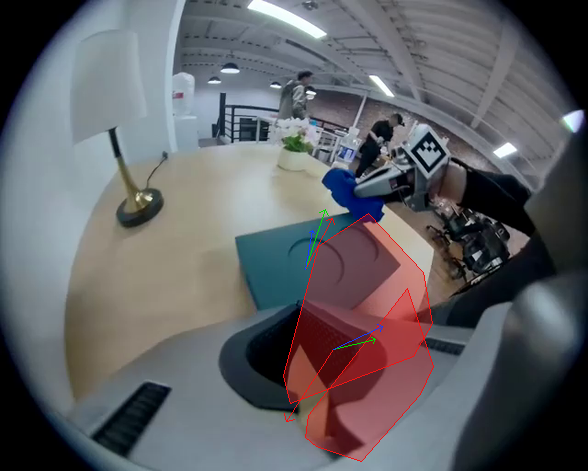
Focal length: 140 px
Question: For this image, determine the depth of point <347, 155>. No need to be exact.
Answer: About 42 cm

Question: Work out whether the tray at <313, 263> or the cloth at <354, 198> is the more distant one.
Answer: The cloth

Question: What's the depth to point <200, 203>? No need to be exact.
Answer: About 30 cm

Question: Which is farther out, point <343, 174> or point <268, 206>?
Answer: Point <268, 206>

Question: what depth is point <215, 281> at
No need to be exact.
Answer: About 20 cm

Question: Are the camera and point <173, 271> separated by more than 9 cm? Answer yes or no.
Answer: Yes

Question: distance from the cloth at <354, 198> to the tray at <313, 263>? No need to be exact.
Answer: About 18 cm

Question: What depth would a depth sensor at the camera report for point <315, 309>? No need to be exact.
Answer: About 9 cm

